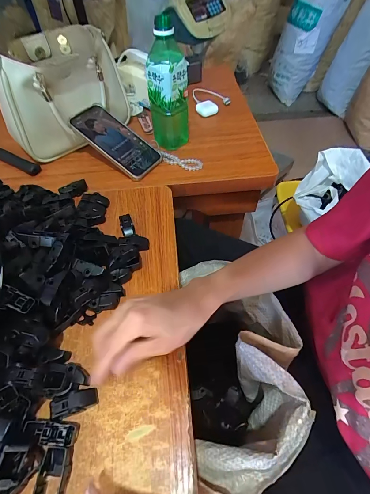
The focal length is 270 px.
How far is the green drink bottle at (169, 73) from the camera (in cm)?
48.9
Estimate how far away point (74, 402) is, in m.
0.26
